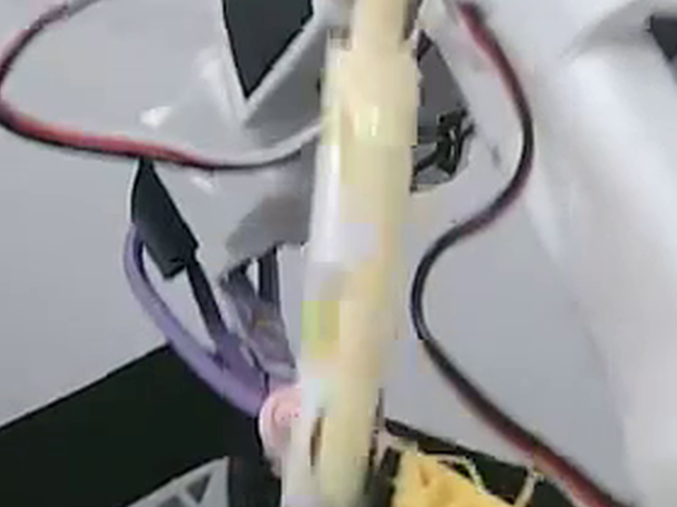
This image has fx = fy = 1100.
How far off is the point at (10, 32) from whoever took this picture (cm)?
72.6
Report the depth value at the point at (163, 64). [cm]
68.3
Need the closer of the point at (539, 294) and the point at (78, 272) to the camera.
point at (539, 294)
